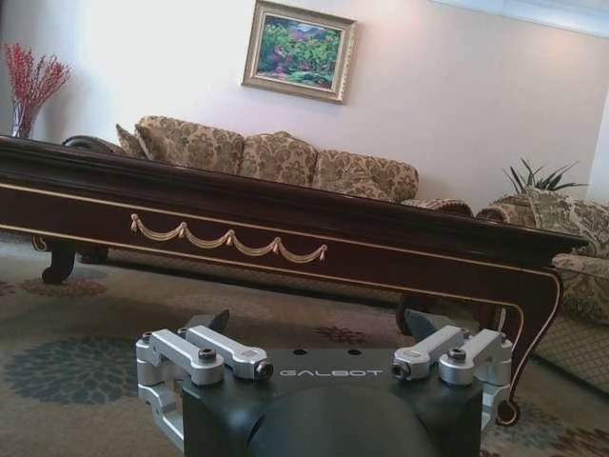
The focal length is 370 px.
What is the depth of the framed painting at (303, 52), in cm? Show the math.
Real size ≈ 77.5 cm
Opposite edges: (249, 42), (348, 61)
Size in pixels = √((348 − 249)² + (61 − 42)²) = 101 px
Depth = focal length × real size / size in pixels = 370 × 77.5 / 101 = 283.9 cm
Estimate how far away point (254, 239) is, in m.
0.863
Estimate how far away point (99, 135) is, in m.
2.778
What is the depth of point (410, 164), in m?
2.968
